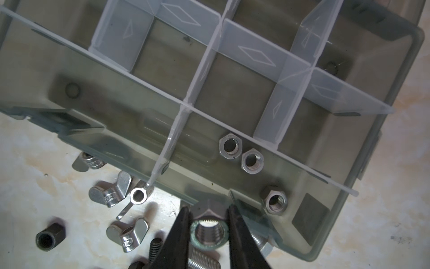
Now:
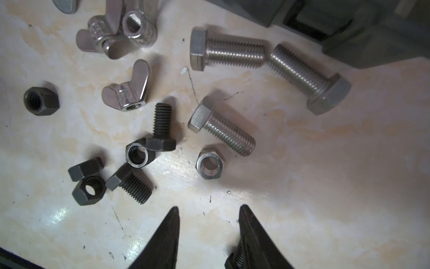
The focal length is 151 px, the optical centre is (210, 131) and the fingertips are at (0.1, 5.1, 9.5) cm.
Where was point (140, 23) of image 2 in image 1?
[143, 196]
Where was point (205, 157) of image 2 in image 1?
out of view
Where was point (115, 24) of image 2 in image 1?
[123, 192]
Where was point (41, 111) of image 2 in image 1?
[52, 247]
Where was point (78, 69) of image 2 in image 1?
[86, 209]
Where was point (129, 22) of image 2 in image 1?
[135, 196]
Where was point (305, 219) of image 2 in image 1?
out of view
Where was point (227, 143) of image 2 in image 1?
out of view
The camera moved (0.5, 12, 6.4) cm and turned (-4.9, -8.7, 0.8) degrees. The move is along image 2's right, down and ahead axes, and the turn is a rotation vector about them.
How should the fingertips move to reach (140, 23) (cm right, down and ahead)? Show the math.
Same point in image 1: (143, 196)
Lens distortion: small
With the camera's turn undone = (143, 196) rotated by (4.9, 8.7, -0.8) degrees = (171, 179)
Parallax in y = 179 − 23 = 156 px
Pixels from centre = 179 − 131 = 48 px
Depth = (focal length × move down − pixels from centre × move ahead) / parallax = (151 × 12 − 48 × 6.4) / 156 = (1812 − 307.2) / 156 = 1504.8 / 156 = 9.6 cm
Right of the camera ≈ -4.4 cm
Down from the camera ≈ -6.4 cm
From the fingertips = (right, down, depth) − fingertips = (-4.4, -6.4, 9.6) − (0.1, 5.1, 9.5) = (-4.5, -11.5, 0.1) cm
Is that point where the fingertips would close? no
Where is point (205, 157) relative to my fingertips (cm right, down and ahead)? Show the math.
Same point in image 1: out of view, so can't triangulate
Depth by eye ≈ 11.9 cm
Right of the camera = (x − centre x) × depth / focal length = (205 − 210) × 11.9 / 151 = -0.4 cm
Down from the camera = (y − centre y) × depth / focal length = (157 − 131) × 11.9 / 151 = 2.0 cm
From the fingertips = (right, down, depth) − fingertips = (-0.4, 2.0, 11.9) − (0.1, 5.1, 9.5) = (-0.5, -3.1, 2.4) cm
Is that point where the fingertips would close? no
